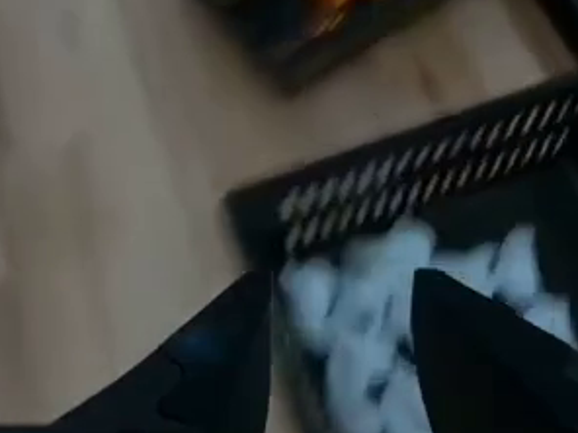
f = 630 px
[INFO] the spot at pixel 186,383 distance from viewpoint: 6.7 cm
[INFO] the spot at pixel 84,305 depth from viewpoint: 23.9 cm
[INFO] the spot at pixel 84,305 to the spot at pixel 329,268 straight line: 9.4 cm
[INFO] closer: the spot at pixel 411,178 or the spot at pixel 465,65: the spot at pixel 411,178
